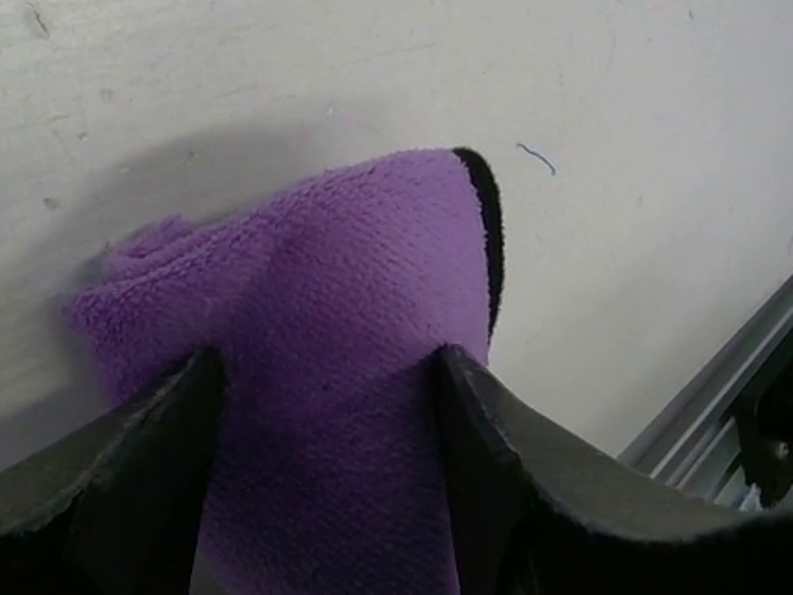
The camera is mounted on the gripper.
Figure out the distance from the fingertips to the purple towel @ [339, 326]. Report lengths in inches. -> 0.5
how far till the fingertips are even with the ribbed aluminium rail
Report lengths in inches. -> 3.6
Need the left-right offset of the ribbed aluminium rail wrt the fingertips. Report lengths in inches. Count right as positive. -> +7.0
